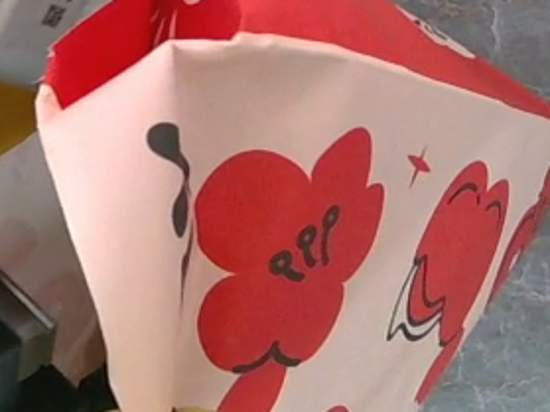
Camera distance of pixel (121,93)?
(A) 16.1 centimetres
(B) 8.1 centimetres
B

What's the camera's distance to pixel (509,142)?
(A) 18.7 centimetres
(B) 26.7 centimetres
A

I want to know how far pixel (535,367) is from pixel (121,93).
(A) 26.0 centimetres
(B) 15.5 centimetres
A

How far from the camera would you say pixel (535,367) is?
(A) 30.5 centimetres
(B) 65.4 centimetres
A

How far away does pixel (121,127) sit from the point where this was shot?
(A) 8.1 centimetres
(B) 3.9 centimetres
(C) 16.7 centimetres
A

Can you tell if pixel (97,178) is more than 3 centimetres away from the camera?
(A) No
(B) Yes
B

